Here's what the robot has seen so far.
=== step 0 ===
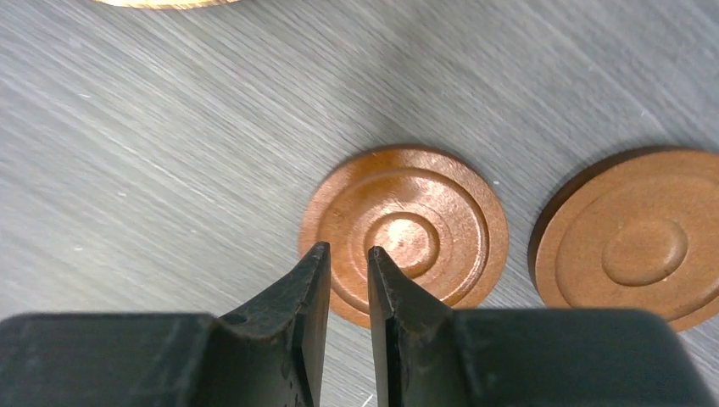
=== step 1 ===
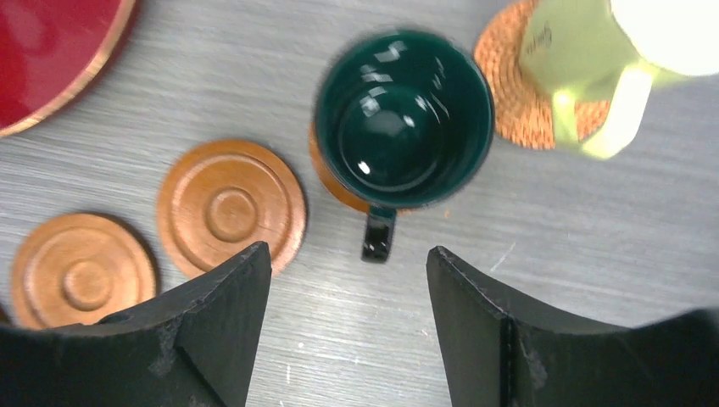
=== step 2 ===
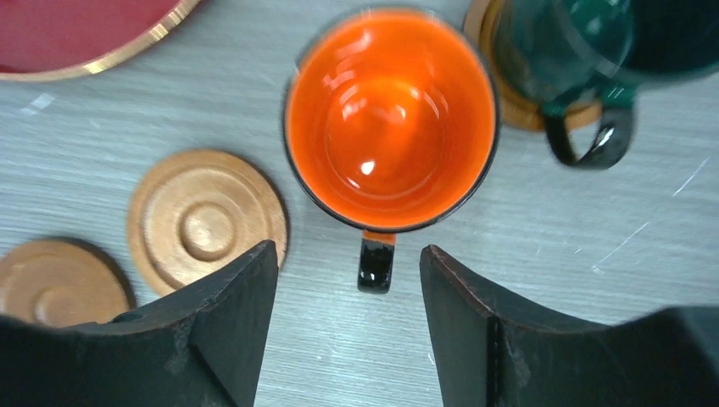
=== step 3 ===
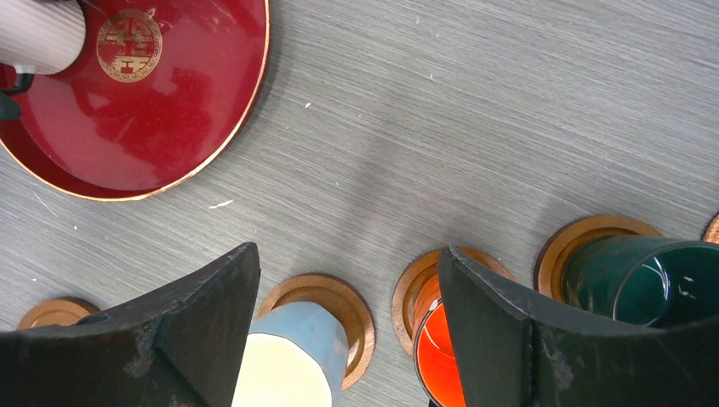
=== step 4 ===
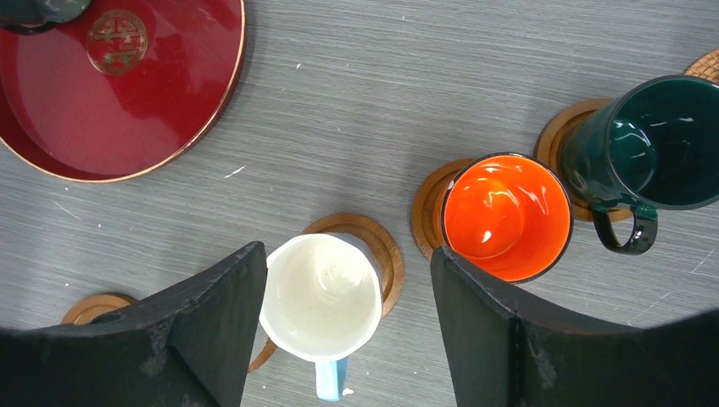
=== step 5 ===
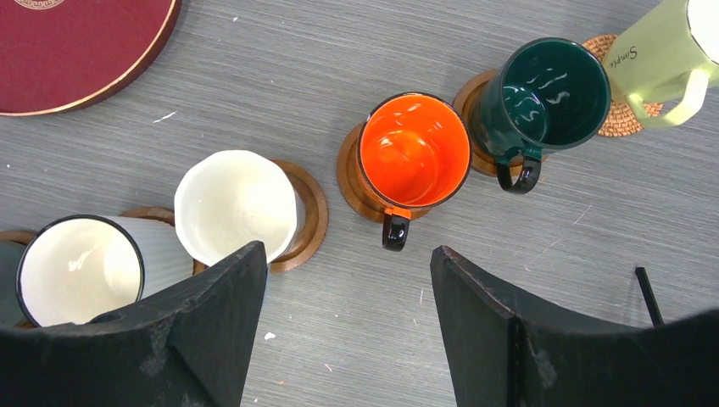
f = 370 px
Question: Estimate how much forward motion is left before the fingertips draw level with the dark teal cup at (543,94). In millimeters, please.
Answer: 222 millimeters

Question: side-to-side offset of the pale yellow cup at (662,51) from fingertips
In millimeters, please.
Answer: right: 244 millimeters

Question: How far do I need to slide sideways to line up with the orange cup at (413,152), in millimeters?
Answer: right: 61 millimeters

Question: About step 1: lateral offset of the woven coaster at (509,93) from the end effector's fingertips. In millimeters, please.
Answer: right: 114 millimeters

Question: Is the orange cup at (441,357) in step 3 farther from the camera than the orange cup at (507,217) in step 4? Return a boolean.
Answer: false

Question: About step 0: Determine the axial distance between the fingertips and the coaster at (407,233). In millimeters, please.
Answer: 33 millimeters

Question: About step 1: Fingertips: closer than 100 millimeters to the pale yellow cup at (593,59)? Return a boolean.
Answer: false

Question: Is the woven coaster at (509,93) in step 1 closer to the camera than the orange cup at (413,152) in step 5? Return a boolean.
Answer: true

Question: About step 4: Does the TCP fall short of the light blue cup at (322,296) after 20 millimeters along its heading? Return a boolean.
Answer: true

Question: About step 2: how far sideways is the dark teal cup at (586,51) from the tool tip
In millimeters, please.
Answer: right: 92 millimeters

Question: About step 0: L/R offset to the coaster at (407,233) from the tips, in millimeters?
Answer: right: 31 millimeters

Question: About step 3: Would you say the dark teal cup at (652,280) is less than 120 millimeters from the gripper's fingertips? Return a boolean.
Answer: false

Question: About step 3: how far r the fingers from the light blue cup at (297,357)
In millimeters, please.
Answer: 100 millimeters

